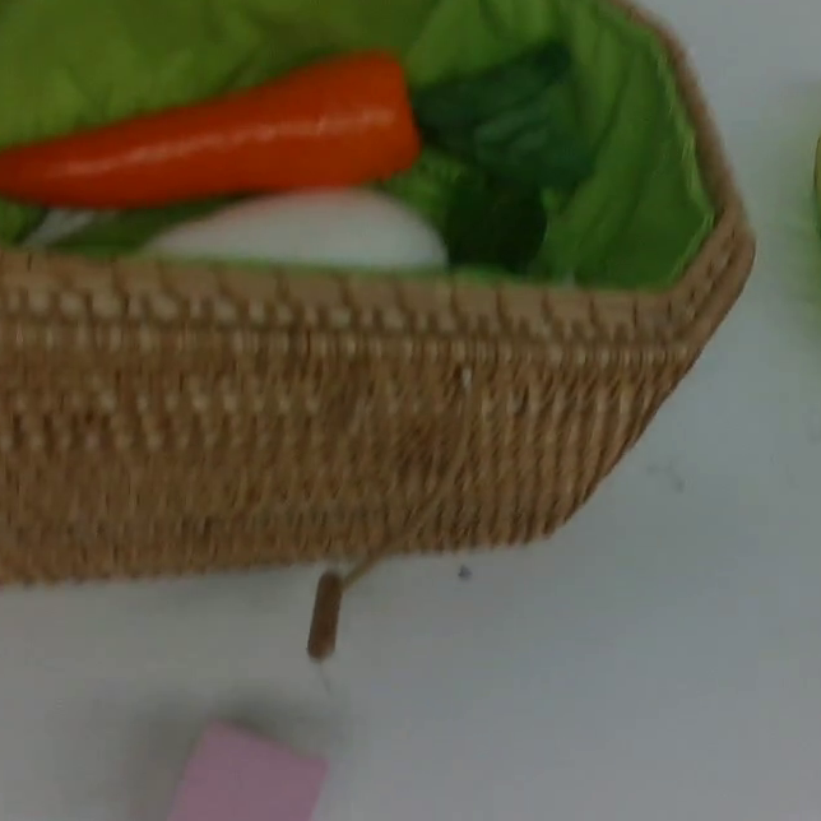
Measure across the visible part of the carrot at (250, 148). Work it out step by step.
True size ≈ 12.7 cm
Opposite edges: (44, 205), (410, 104)
Apparent size = √((410 − 44)² + (205 − 104)²) = 380 px
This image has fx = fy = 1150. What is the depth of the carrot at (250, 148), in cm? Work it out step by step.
Distance from the camera = focal length × true size / apparent size = 1150 × 12.7 / 380 = 38.4 cm
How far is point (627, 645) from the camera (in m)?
0.413
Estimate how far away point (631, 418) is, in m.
0.364
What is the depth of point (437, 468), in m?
0.350
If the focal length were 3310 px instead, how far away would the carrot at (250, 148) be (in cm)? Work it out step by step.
Distance from the camera = focal length × true size / apparent size = 3310 × 12.7 / 380 = 110.6 cm
